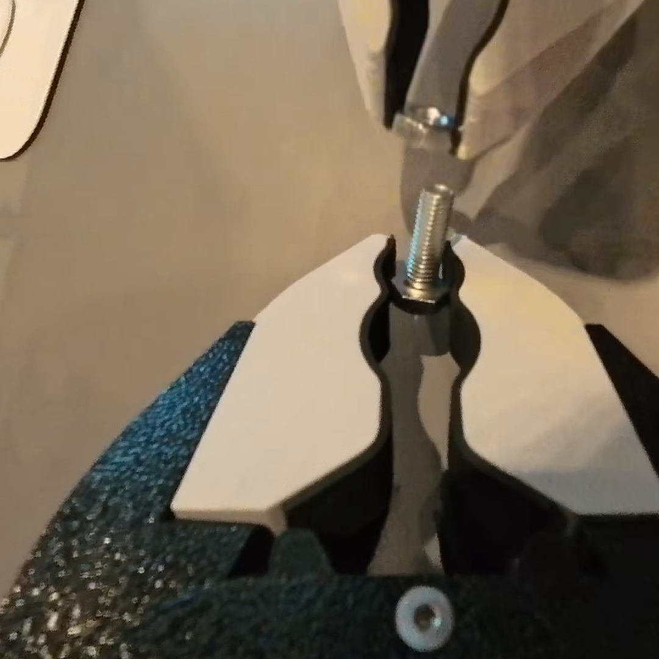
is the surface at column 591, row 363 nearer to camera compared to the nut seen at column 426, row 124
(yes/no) Yes
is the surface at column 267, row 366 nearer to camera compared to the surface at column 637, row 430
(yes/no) No
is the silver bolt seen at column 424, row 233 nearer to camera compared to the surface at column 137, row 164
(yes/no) Yes
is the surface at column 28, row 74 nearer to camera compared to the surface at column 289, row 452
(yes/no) No
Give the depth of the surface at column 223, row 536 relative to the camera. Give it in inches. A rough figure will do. Roughly 3 in from the viewpoint.
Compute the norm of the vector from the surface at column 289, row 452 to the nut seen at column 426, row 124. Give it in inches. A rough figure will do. Approximately 3 in.
